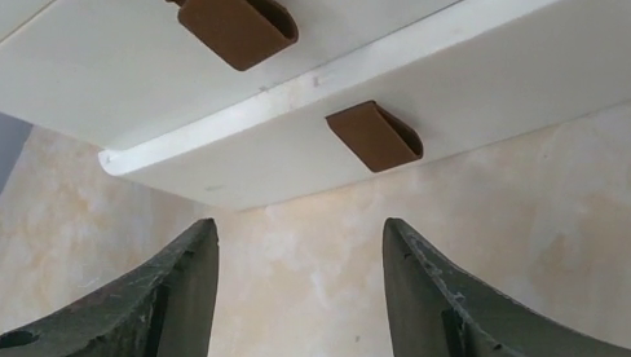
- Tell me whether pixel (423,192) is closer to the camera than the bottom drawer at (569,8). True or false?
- false
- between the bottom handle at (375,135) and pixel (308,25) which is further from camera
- the bottom handle at (375,135)
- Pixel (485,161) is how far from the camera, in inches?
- approximately 8.8 inches
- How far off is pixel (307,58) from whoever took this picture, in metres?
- approximately 0.183 metres
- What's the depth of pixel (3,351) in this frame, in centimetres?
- approximately 6.4 centimetres
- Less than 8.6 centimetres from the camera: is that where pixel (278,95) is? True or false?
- false
